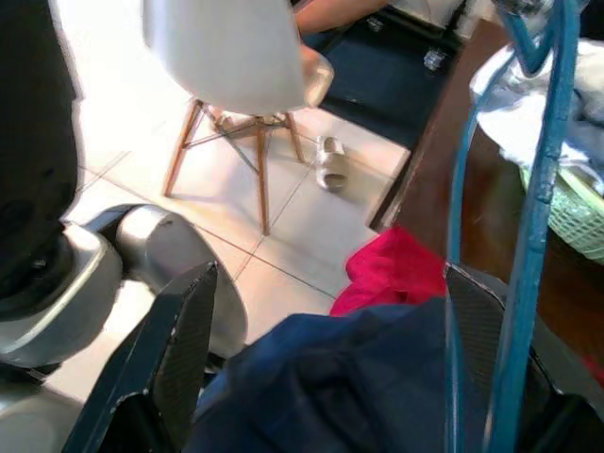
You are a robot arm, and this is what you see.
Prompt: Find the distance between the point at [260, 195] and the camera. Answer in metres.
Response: 1.079 metres

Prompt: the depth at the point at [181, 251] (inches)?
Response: 15.3 inches

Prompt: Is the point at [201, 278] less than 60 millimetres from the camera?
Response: No

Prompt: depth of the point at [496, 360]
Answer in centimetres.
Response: 7.1 centimetres

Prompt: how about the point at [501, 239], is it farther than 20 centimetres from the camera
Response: Yes

